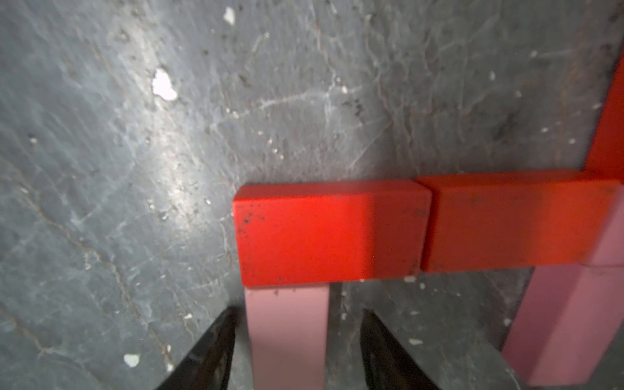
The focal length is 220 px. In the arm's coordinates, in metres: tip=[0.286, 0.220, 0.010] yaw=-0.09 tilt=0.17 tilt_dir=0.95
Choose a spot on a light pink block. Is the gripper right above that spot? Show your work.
Light pink block: pixel (286, 337)
Where the gripper would land: (301, 320)
Gap right in the picture ≈ -0.006 m
Gap up in the picture ≈ 0.004 m
Picture right, in the arm's axes = (cos(yaw), sin(yaw)) = (cos(-0.09), sin(-0.09)) = (0.996, -0.090)
Picture up, in the arm's axes = (-sin(yaw), cos(yaw)) = (0.090, 0.996)
Move = gap right × picture right + gap up × picture up = -0.006 × (0.996, -0.090) + 0.004 × (0.090, 0.996) = (-0.006, 0.005) m
Goal = tip + move = (0.286, 0.220) + (-0.006, 0.005) = (0.280, 0.225) m
Length of the move = √((-0.006)² + 0.005²) = 0.008 m
Lined up (within 0.02 m)? 0.008 < 0.02, so yes
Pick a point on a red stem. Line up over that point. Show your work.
Red stem: pixel (330, 233)
Where the gripper would land: (301, 320)
Gap right in the picture ≈ 0.008 m
Gap up in the picture ≈ 0.046 m
Picture right, in the arm's axes = (cos(yaw), sin(yaw)) = (cos(-0.09), sin(-0.09)) = (0.996, -0.090)
Picture up, in the arm's axes = (-sin(yaw), cos(yaw)) = (0.090, 0.996)
Move = gap right × picture right + gap up × picture up = 0.008 × (0.996, -0.090) + 0.046 × (0.090, 0.996) = (0.012, 0.045) m
Goal = tip + move = (0.286, 0.220) + (0.012, 0.045) = (0.298, 0.265) m
Length of the move = √(0.012² + 0.045²) = 0.047 m
Lined up to begin with (within 0.02 m)? 0.047 ≥ 0.02, so no
